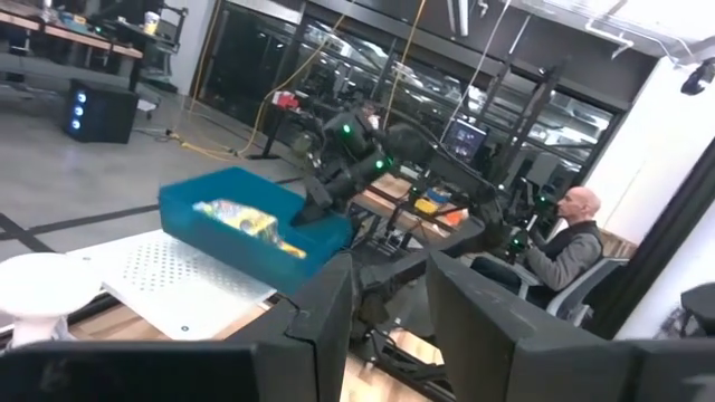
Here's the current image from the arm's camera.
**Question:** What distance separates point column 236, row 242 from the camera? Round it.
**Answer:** Roughly 51 cm

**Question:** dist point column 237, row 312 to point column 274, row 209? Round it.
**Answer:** Roughly 24 cm

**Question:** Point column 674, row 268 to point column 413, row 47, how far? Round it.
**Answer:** Roughly 439 cm

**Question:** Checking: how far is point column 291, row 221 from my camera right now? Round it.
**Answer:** Roughly 67 cm

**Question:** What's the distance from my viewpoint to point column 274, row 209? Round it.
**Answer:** Roughly 70 cm

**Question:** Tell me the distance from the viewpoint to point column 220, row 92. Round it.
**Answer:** Roughly 515 cm

